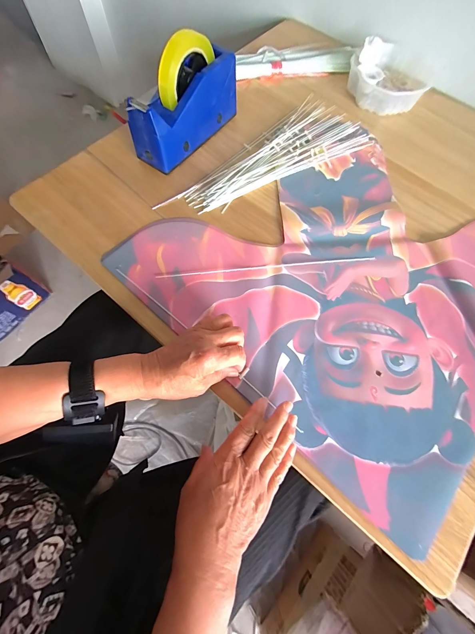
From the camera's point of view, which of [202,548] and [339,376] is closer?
[202,548]

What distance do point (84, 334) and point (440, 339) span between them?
19.75 inches

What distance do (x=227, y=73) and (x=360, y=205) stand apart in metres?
0.304

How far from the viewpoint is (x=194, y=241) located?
412 mm

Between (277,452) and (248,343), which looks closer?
(277,452)

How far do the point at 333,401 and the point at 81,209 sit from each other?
0.472 meters

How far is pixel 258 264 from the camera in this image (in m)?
0.399

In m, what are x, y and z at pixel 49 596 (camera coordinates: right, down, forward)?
(-0.152, 0.226, 0.218)

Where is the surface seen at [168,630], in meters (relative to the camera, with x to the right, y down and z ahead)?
(-0.049, 0.224, 0.194)

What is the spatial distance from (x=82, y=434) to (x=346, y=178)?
545 millimetres

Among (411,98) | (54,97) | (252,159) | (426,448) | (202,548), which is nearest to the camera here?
(202,548)

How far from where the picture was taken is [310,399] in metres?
0.338

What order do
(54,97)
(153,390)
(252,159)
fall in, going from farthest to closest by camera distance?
(54,97) → (252,159) → (153,390)

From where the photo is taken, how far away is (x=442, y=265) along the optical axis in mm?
412

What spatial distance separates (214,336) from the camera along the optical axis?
30.3 centimetres

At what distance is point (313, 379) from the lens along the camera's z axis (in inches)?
13.60

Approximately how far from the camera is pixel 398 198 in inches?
18.06

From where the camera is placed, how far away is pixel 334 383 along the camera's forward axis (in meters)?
0.346

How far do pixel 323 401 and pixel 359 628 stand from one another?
13.18 inches

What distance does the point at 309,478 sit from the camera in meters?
0.314

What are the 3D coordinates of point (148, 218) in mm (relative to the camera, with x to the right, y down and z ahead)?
(-142, -156, 429)

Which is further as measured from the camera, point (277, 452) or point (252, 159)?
point (252, 159)

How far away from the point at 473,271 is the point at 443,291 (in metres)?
0.063
